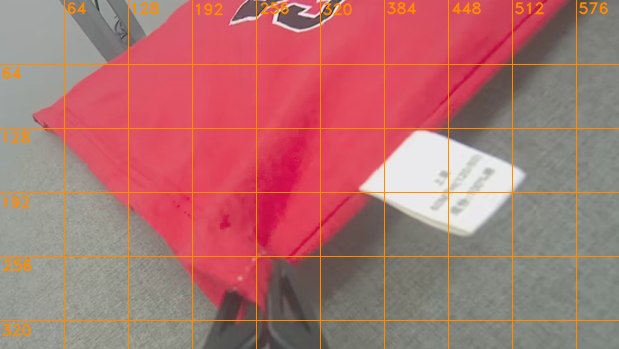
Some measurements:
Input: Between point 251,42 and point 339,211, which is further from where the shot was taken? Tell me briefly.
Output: Point 251,42.
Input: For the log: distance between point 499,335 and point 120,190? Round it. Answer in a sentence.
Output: I'd say 0.17 metres.
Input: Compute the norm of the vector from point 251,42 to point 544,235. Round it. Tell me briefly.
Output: Close to 0.18 metres.
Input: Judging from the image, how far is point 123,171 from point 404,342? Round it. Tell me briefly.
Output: Somewhere around 0.15 metres.
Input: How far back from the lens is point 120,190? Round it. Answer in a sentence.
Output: The depth is 0.19 metres.
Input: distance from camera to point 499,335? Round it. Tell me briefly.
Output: Looks like 0.14 metres.
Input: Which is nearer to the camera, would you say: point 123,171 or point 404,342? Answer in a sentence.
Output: I'd say point 404,342.
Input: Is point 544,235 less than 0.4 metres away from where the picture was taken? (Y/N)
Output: Y
